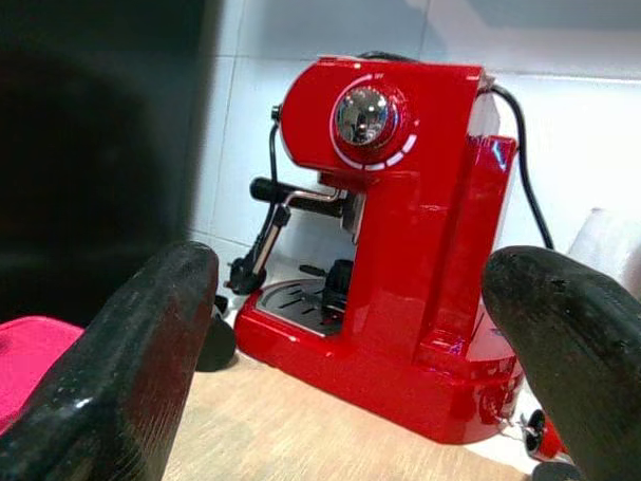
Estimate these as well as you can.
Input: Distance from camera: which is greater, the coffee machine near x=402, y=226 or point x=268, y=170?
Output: point x=268, y=170
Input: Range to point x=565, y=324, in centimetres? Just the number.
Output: 7.3
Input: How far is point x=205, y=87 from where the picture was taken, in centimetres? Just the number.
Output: 61.6
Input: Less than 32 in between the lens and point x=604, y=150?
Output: Yes.
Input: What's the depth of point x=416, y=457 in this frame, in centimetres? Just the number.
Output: 29.9
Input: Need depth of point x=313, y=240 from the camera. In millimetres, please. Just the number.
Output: 573
